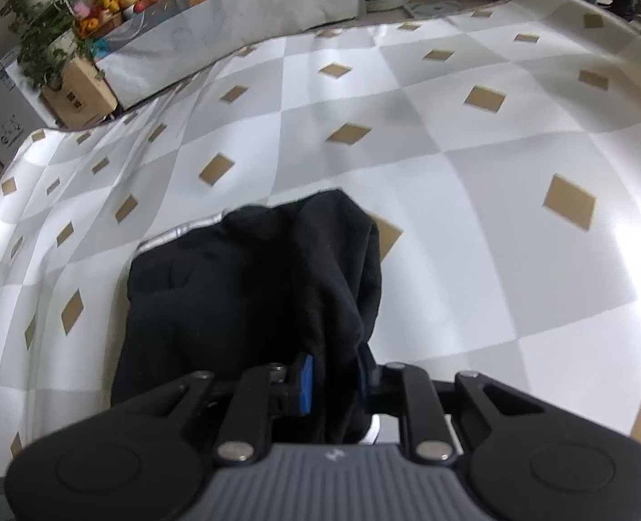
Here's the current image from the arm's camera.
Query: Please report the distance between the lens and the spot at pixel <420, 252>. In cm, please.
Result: It's about 22.8 centimetres away.
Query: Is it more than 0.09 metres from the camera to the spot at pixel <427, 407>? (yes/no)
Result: no
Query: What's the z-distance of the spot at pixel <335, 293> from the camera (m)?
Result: The depth is 0.144 metres.
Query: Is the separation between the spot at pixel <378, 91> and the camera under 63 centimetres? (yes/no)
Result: yes
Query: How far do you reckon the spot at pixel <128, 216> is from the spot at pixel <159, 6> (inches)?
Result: About 49.7 inches apart.
